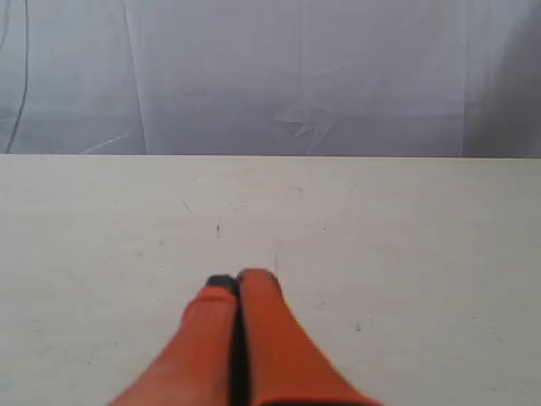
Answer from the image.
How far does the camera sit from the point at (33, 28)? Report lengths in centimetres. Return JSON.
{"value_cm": 75.0}
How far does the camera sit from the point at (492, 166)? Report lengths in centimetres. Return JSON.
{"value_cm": 67.1}
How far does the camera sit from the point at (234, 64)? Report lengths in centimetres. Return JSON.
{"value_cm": 75.6}
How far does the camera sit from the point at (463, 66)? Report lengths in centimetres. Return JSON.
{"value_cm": 74.2}
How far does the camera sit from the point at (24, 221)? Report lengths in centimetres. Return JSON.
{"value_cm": 56.2}
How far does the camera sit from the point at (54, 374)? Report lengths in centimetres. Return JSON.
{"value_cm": 38.1}
